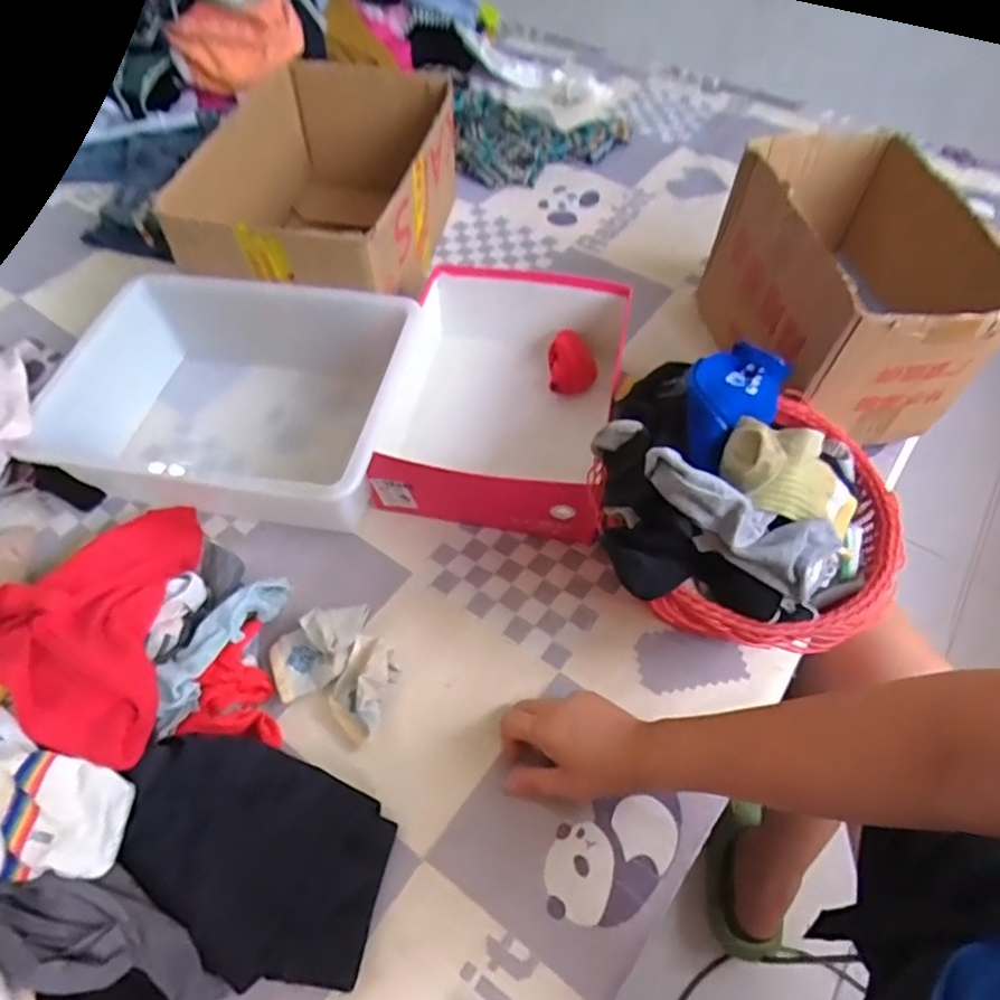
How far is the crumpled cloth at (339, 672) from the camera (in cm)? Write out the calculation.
Endpoints: (358, 605), (357, 745)
True size ≈ 12.4 cm
Size in pixels = √((358 − 357)² + (745 − 605)²) = 140 px
Focal length ≈ 650 px
Distance from the camera = focal length × true size ÷ size in pixels = 650 × 12.4 ÷ 140 = 57.6 cm
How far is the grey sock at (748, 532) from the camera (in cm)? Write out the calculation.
Endpoints: (645, 454), (829, 582)
True size ≈ 17.9 cm
Size in pixels = √((829 − 645)² + (582 − 454)²) = 224 px
Distance from the camera = focal length × true size ÷ size in pixels = 650 × 17.9 ÷ 224 = 51.9 cm
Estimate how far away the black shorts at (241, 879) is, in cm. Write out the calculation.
Endpoints: (118, 853), (391, 853)
True size ≈ 20.1 cm
Size in pixels = 391 − 118 = 273 px
Distance from the camera = focal length × true size ÷ size in pixels = 650 × 20.1 ÷ 273 = 47.9 cm
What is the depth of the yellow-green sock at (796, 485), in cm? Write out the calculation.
Endpoints: (721, 456), (857, 505)
True size ≈ 12.2 cm
Size in pixels = √((857 − 721)² + (505 − 456)²) = 145 px
Distance from the camera = focal length × true size ÷ size in pixels = 650 × 12.2 ÷ 145 = 54.7 cm
